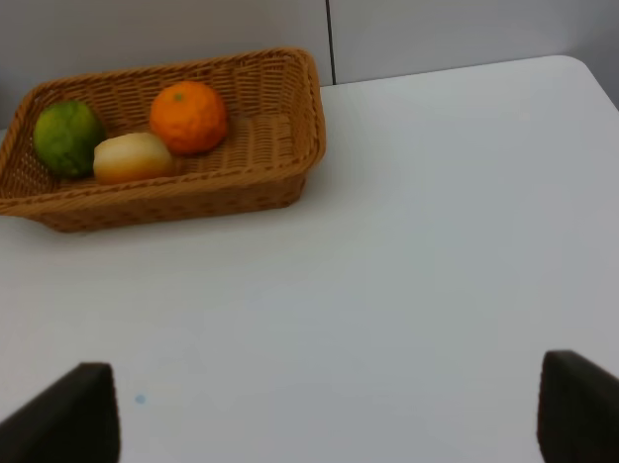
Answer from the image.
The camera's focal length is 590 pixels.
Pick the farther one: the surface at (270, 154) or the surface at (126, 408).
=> surface at (270, 154)
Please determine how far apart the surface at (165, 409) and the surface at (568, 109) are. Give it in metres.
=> 0.471
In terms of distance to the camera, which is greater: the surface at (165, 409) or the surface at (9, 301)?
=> surface at (9, 301)
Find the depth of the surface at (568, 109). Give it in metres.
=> 0.602
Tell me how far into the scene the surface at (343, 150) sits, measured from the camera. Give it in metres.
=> 0.600
